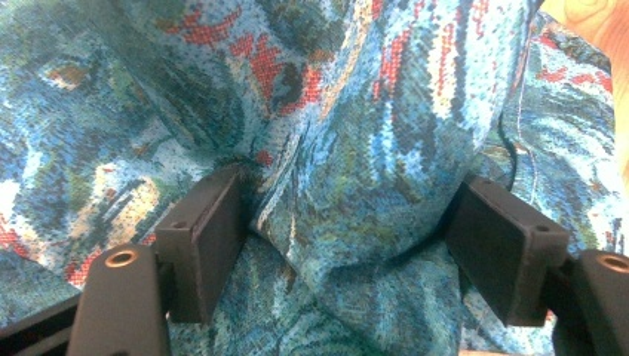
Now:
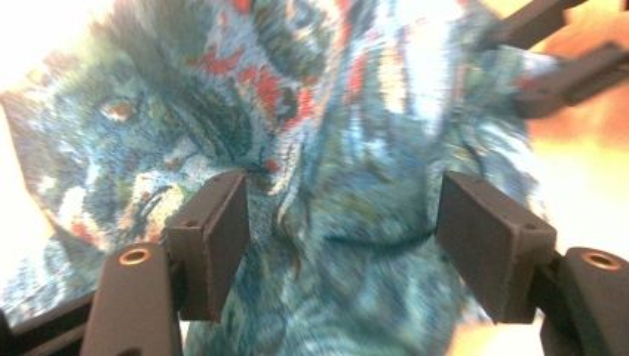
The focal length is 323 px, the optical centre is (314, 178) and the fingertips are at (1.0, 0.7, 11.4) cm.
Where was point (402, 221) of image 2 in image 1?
[416, 236]
